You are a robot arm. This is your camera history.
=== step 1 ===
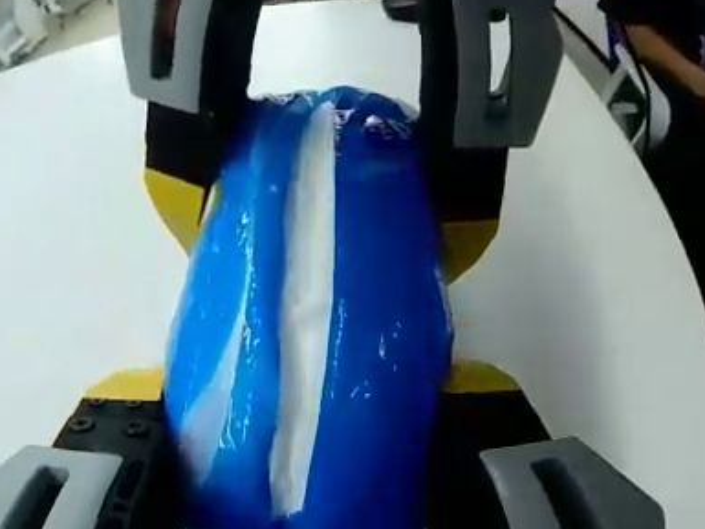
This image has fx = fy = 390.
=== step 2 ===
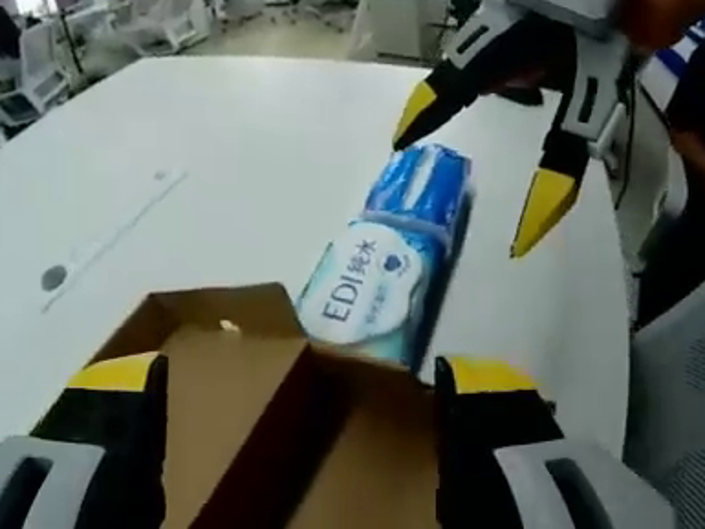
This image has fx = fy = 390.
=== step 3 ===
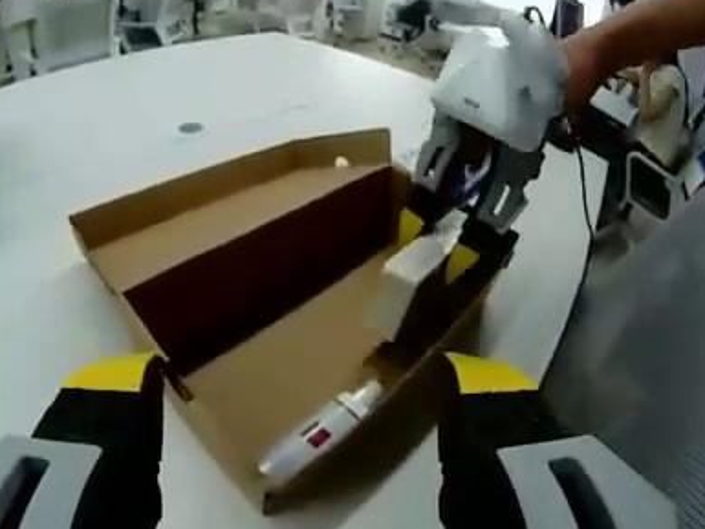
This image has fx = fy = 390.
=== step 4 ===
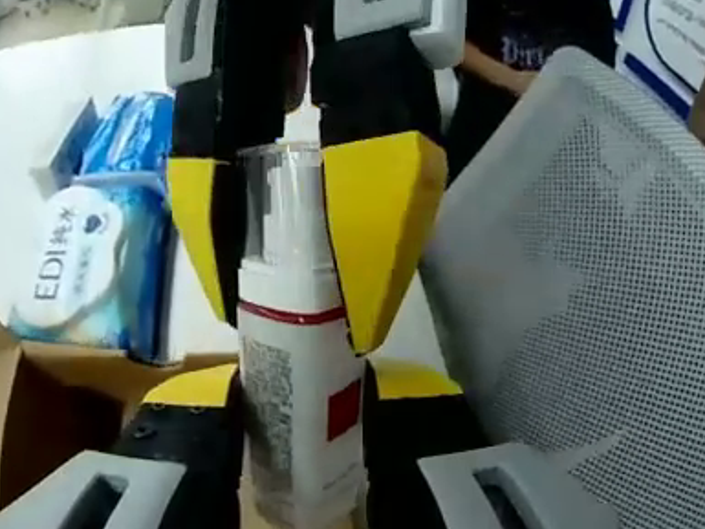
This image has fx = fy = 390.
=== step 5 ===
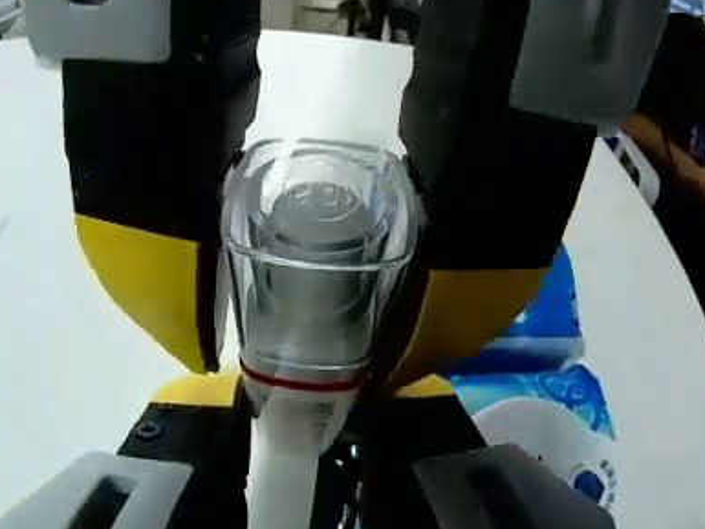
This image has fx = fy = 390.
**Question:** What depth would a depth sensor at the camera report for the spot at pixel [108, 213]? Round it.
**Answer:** 0.04 m

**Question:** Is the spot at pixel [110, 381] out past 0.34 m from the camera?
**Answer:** No

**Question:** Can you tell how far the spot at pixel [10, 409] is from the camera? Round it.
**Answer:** 0.13 m

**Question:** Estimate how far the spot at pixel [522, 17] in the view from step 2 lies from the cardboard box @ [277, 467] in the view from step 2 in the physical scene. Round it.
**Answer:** 0.31 m

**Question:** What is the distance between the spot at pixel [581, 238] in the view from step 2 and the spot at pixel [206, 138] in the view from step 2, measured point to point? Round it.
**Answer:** 0.55 m

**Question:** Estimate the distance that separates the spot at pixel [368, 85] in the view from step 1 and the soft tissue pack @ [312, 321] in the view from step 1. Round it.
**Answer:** 0.26 m

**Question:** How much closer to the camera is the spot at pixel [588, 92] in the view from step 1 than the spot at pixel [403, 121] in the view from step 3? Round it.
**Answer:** 0.43 m

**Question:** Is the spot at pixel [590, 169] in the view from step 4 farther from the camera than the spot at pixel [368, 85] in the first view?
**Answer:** No

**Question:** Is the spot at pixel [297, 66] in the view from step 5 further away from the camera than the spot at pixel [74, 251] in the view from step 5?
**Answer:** Yes

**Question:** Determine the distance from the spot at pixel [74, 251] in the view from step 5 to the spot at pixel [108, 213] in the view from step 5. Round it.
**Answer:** 0.21 m

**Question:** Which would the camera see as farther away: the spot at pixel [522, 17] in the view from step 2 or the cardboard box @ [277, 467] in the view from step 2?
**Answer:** The cardboard box @ [277, 467] in the view from step 2

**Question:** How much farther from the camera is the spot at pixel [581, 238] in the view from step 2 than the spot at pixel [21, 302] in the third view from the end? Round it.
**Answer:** 0.12 m

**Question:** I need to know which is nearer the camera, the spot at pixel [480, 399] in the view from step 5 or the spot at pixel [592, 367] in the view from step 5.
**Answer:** The spot at pixel [480, 399] in the view from step 5

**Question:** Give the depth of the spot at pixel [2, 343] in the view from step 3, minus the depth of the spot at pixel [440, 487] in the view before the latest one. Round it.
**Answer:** 0.18 m

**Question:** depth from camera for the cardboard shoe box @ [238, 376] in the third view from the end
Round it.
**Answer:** 0.29 m

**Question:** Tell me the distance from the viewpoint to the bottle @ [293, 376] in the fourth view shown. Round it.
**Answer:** 0.09 m

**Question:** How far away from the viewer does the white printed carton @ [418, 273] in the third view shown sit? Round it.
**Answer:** 0.27 m

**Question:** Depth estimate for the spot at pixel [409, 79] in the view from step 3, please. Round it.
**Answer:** 0.94 m

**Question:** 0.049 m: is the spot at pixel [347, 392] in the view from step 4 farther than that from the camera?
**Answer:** Yes

